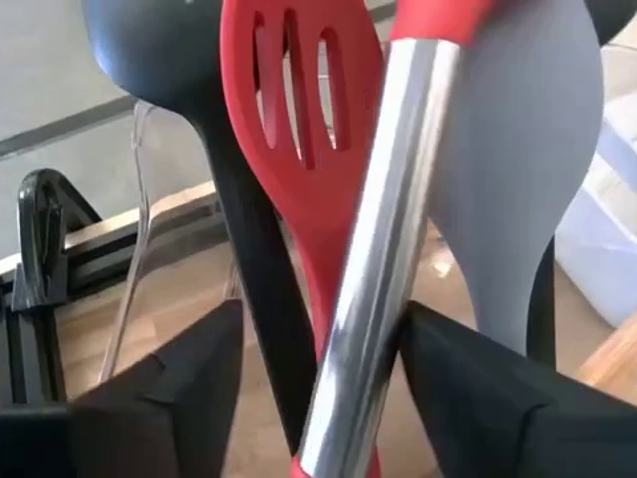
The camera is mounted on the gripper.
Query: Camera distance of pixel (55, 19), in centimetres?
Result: Roughly 166.9 centimetres
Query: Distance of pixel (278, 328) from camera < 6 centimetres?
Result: No
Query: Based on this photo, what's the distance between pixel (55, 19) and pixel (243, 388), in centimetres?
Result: Roughly 205.3 centimetres
